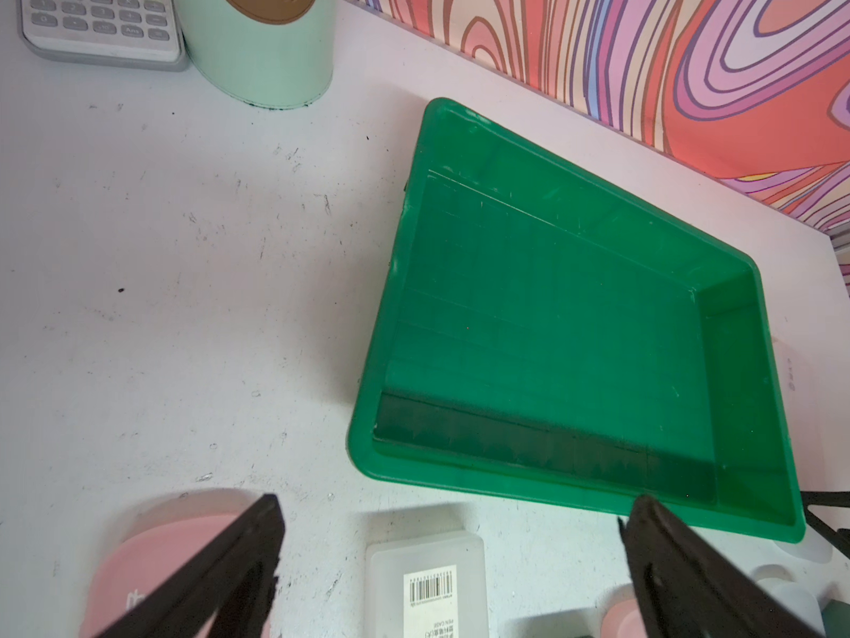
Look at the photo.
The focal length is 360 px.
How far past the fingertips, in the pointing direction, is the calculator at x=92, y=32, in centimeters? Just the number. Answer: 22
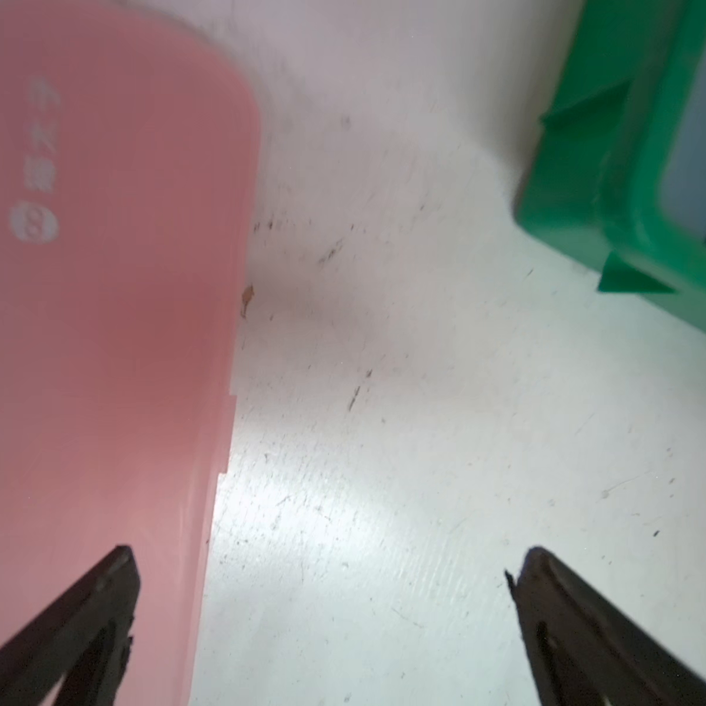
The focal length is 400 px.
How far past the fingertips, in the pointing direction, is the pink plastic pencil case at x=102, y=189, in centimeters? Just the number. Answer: 6
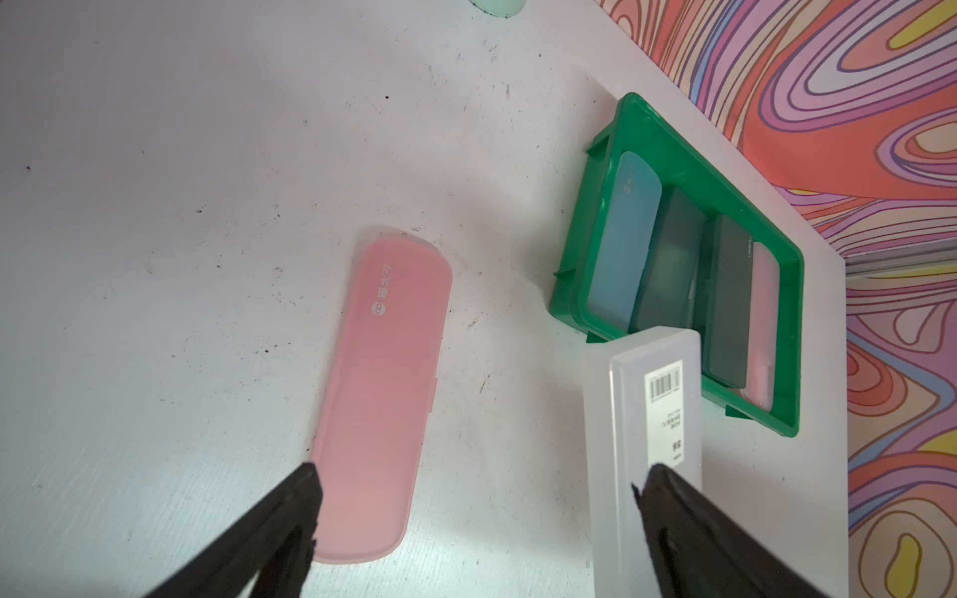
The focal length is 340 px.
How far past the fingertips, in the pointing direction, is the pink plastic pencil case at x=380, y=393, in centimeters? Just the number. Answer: 12
